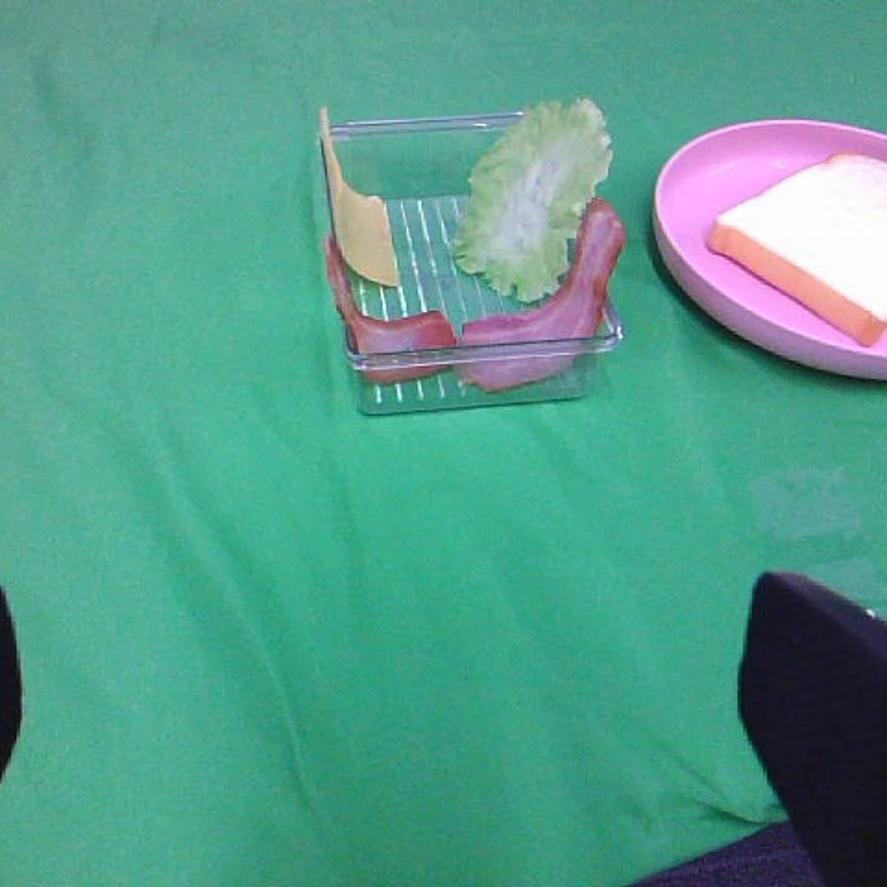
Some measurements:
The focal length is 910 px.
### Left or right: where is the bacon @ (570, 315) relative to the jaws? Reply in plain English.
Relative to the end effector, the bacon @ (570, 315) falls on the right.

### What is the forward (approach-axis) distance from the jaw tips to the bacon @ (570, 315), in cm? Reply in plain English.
In the pointing direction, the distance still to close between the jaws and the bacon @ (570, 315) is 36.4cm.

